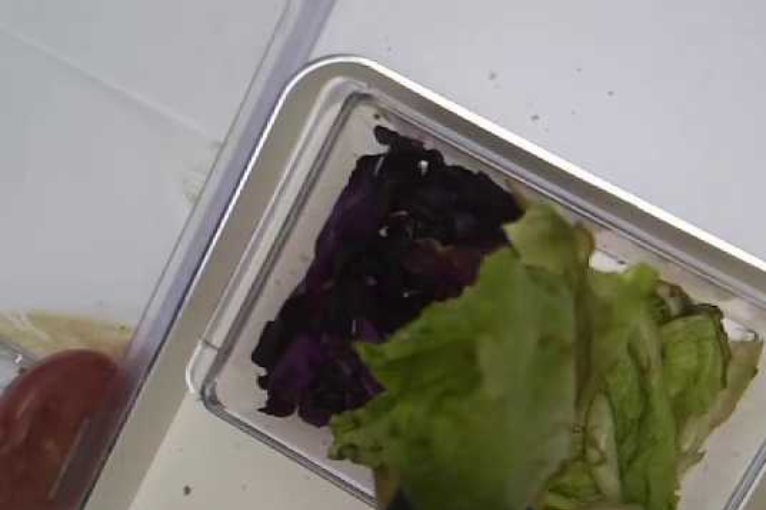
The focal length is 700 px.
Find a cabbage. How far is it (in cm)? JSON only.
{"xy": [373, 273], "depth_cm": 27.8}
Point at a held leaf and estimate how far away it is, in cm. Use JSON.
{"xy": [486, 393], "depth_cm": 9.2}
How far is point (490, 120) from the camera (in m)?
0.29
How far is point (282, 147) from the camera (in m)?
0.29
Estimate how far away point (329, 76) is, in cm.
28.8
